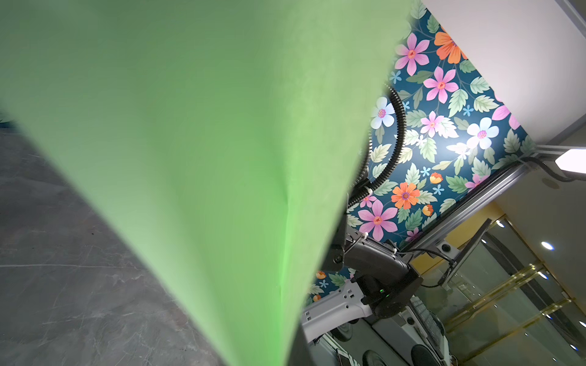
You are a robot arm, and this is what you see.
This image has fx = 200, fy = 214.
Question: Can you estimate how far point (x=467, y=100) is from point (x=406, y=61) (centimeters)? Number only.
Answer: 21.0

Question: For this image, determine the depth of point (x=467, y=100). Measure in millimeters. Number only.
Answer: 606

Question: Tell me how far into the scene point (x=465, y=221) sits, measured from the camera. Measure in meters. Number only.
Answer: 0.671

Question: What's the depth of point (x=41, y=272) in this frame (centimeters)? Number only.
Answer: 35.7

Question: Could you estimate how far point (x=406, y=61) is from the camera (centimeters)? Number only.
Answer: 60.1

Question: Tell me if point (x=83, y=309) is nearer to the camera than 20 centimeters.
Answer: Nope

